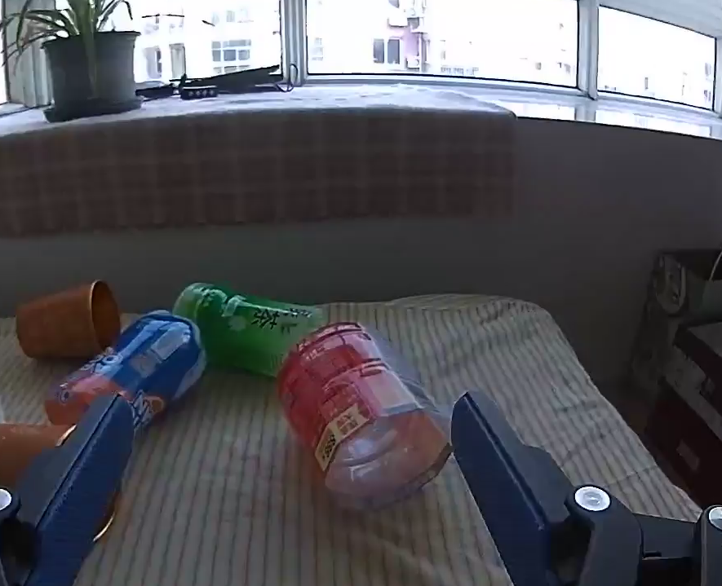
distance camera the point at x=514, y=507 Around 8.2 cm.
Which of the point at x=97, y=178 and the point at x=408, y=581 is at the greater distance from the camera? The point at x=97, y=178.
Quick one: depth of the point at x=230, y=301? Around 38.7 cm.
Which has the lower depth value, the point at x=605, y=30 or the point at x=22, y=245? The point at x=22, y=245.
